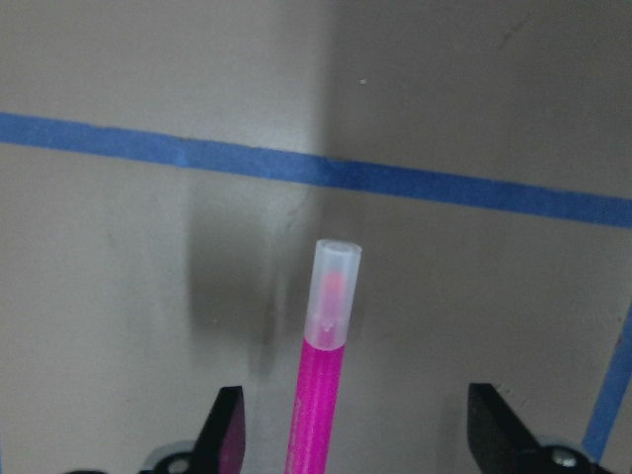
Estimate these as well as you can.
Operator: does the camera sit more than 5 inches from the spot at 414,335
(Y/N)
Robot: Y
Operator: Which one is closer up, the spot at 225,135 or the spot at 179,388? Answer in a sentence.
Robot: In the comparison between the spot at 225,135 and the spot at 179,388, the closer to the camera is the spot at 225,135.
Operator: What's the spatial distance between the spot at 179,388 and the spot at 414,335? Answer in a sentence.
Robot: Between the spot at 179,388 and the spot at 414,335, the distance is 3.6 inches.
Operator: Depth order question: does the spot at 609,455 come after the spot at 350,173 going away from the camera? (Y/N)
Robot: Y
Operator: At what distance from the camera does the spot at 28,446 appear? Answer in a sentence.
Robot: Looking through the camera, the spot at 28,446 is about 7.3 inches away.
Operator: Depth to the spot at 317,203, please. Answer in a sentence.
Robot: The distance from the camera to the spot at 317,203 is 6.2 inches.
Operator: So how far is the spot at 28,446 from the spot at 609,455? Answer in a sentence.
Robot: The 3D distance between the spot at 28,446 and the spot at 609,455 comes to 9.3 inches.
